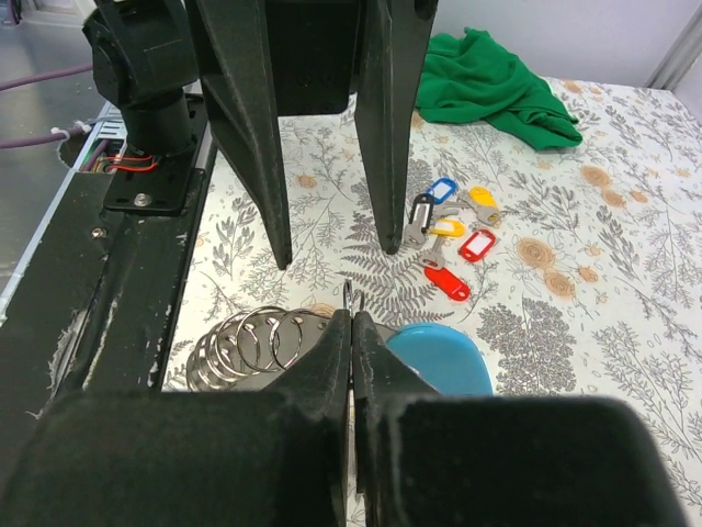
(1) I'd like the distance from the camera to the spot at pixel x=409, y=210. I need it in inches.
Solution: 17.8 in, roughly.
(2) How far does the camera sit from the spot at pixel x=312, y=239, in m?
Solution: The depth is 0.412 m.
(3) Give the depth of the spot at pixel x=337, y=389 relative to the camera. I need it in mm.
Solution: 82 mm from the camera.
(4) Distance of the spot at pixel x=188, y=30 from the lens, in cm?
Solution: It's roughly 35.7 cm from the lens.
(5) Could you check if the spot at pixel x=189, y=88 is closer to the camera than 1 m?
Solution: Yep.
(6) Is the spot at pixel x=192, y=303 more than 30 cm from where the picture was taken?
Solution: Yep.
